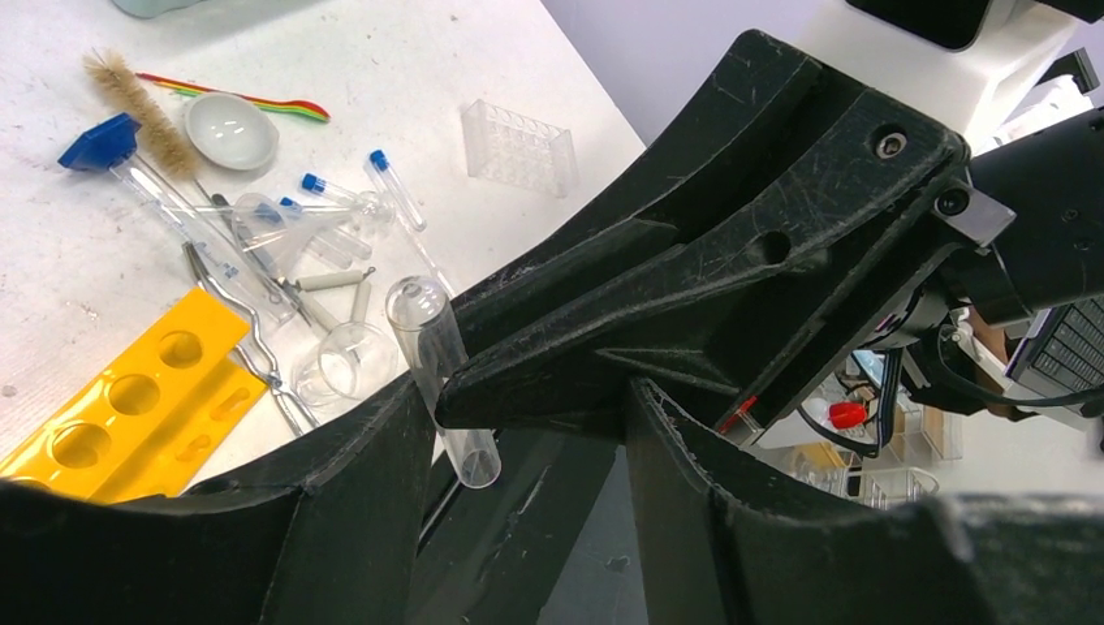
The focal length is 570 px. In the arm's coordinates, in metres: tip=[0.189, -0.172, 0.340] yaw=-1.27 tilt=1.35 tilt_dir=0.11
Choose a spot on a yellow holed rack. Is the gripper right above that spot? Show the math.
Yellow holed rack: pixel (124, 445)
Spot straight below the gripper: (529, 383)
Gap right in the picture ≈ -0.073 m
Gap up in the picture ≈ 0.007 m (measured in the arm's xy plane; from this camera angle, the point appears below the landing spot)
Picture right, in the arm's axes = (cos(yaw), sin(yaw)) = (cos(-1.27), sin(-1.27)) = (0.296, -0.955)
Picture up, in the arm's axes = (-sin(yaw), cos(yaw)) = (0.955, 0.296)
Move = gap right * picture right + gap up * picture up = -0.073 * (0.296, -0.955) + 0.007 * (0.955, 0.296) = (-0.015, 0.072) m
Target = tip + move = (0.189, -0.172) + (-0.015, 0.072) = (0.174, -0.100) m
Distance to move = sqrt((-0.015)^2 + 0.072^2) = 0.074 m
Lined up (within 0.02 m)? 0.074 >= 0.02, so no
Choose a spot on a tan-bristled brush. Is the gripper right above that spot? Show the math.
Tan-bristled brush: pixel (120, 87)
Spot straight below the gripper: (529, 383)
Gap right in the picture ≈ -0.134 m
Gap up in the picture ≈ 0.258 m
Picture right, in the arm's axes = (cos(yaw), sin(yaw)) = (cos(-1.27), sin(-1.27)) = (0.296, -0.955)
Picture up, in the arm's axes = (-sin(yaw), cos(yaw)) = (0.955, 0.296)
Move = gap right * picture right + gap up * picture up = -0.134 * (0.296, -0.955) + 0.258 * (0.955, 0.296) = (0.207, 0.204) m
Target = tip + move = (0.189, -0.172) + (0.207, 0.204) = (0.396, 0.032) m
Distance to move = sqrt(0.207^2 + 0.204^2) = 0.291 m
Lined up (within 0.02 m)? 0.291 >= 0.02, so no
